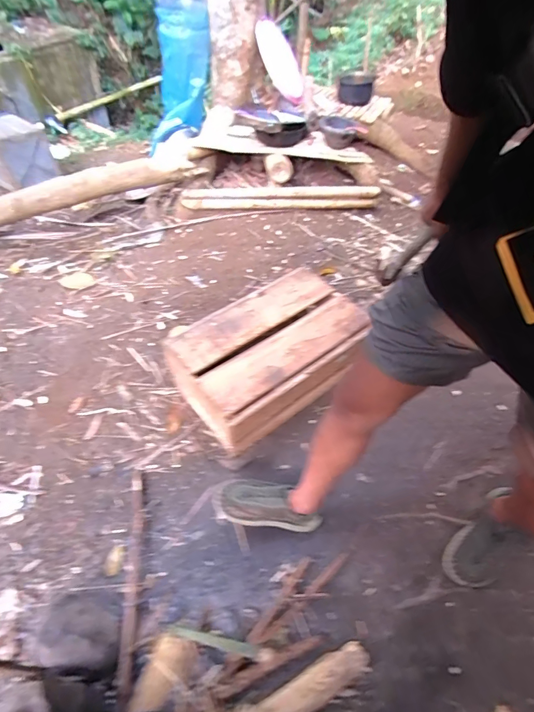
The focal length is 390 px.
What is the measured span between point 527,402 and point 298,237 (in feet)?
4.727

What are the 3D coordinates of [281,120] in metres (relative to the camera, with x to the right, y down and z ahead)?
(0.066, -1.074, 1.779)

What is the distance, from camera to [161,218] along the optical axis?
1.871 m

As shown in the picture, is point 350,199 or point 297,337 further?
point 350,199

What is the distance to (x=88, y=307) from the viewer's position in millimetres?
1516

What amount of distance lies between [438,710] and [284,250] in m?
1.538

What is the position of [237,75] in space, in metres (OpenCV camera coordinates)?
(-0.149, -1.441, 1.999)

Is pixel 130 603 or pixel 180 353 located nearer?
pixel 130 603

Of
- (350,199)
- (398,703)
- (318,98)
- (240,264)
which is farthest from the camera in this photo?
(318,98)

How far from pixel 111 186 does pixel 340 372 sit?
4.301ft

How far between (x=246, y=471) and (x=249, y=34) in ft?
6.818

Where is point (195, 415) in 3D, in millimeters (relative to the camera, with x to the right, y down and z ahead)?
(-219, 183, 1190)

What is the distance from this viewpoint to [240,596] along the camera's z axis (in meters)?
0.876

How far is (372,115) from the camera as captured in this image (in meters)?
2.112

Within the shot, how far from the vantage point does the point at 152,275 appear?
5.343ft

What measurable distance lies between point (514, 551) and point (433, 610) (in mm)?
264

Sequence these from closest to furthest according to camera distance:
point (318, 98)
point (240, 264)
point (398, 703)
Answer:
point (398, 703), point (240, 264), point (318, 98)

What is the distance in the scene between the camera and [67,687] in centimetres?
70.0

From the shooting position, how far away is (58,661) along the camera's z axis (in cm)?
69.7

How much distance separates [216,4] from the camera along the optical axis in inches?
71.68

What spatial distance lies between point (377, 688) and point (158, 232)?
5.853ft

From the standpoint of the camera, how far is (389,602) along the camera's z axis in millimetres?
885

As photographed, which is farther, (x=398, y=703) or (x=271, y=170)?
(x=271, y=170)
